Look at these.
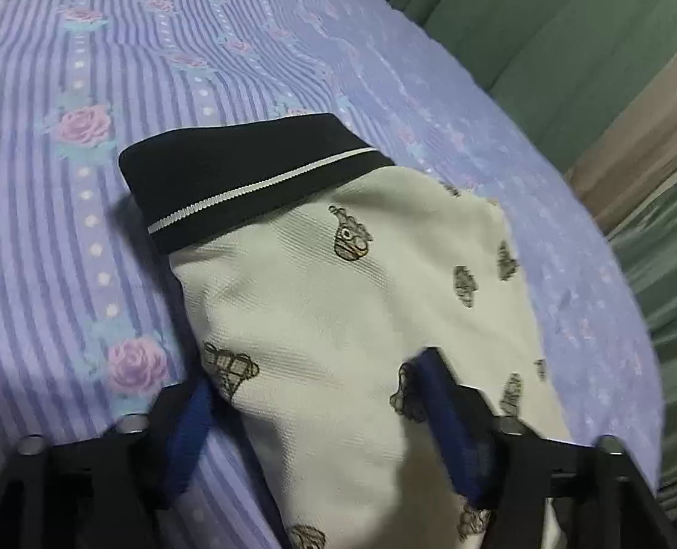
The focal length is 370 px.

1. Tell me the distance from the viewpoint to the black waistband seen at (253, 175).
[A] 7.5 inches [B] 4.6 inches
[B] 4.6 inches
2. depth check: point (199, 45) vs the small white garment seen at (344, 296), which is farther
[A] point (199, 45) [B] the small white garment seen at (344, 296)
[A] point (199, 45)
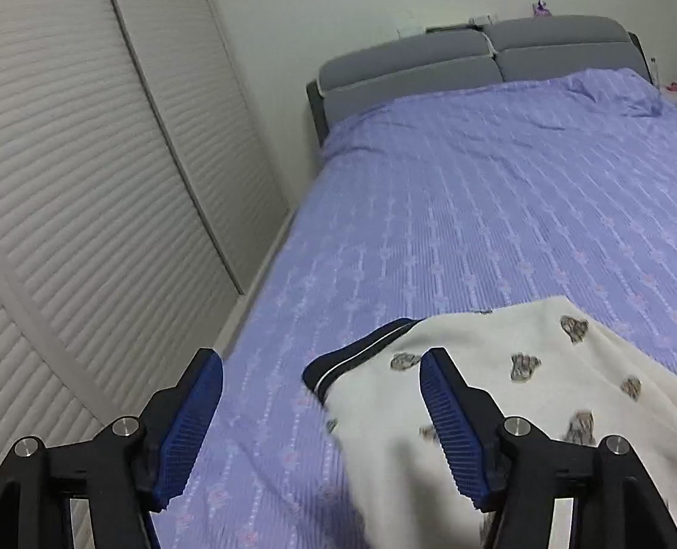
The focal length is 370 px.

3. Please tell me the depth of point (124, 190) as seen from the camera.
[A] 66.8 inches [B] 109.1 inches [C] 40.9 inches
[C] 40.9 inches
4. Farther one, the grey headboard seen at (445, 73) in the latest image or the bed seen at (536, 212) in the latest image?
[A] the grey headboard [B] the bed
[A] the grey headboard
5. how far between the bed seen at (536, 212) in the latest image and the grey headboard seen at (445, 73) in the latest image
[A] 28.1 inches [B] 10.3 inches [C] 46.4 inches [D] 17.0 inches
[C] 46.4 inches
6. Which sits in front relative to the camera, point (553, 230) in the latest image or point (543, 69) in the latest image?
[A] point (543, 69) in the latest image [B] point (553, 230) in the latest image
[B] point (553, 230) in the latest image
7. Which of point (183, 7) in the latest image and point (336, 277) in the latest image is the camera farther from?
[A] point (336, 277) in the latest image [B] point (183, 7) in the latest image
[B] point (183, 7) in the latest image
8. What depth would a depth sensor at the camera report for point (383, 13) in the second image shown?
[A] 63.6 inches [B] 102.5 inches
[A] 63.6 inches
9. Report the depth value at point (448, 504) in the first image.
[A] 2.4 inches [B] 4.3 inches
[B] 4.3 inches
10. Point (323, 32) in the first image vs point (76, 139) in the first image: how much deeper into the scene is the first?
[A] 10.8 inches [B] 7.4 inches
[B] 7.4 inches
